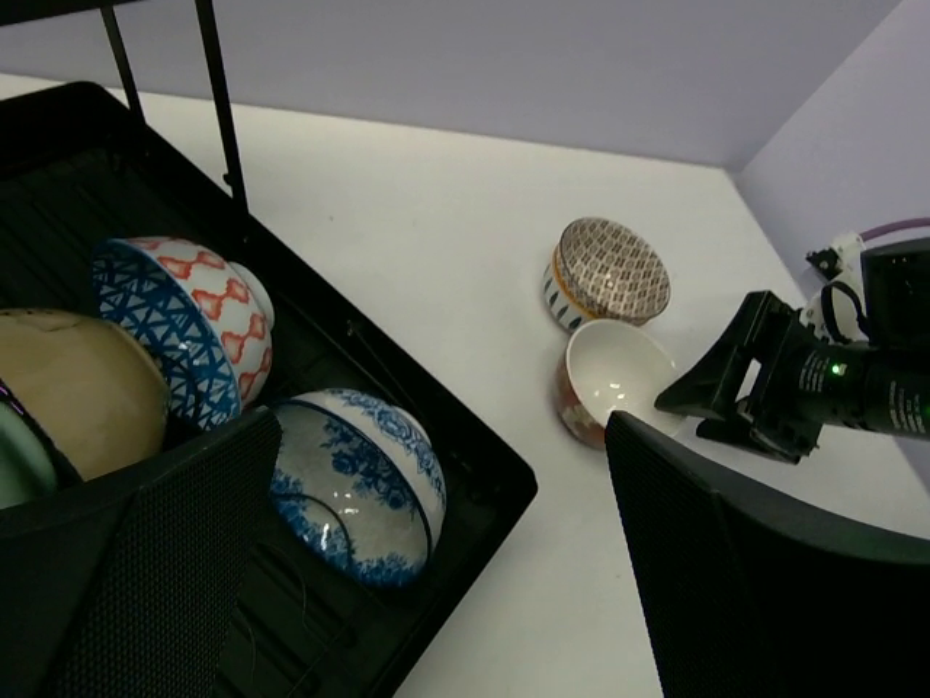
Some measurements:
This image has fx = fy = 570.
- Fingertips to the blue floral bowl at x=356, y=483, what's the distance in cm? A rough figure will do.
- 20 centimetres
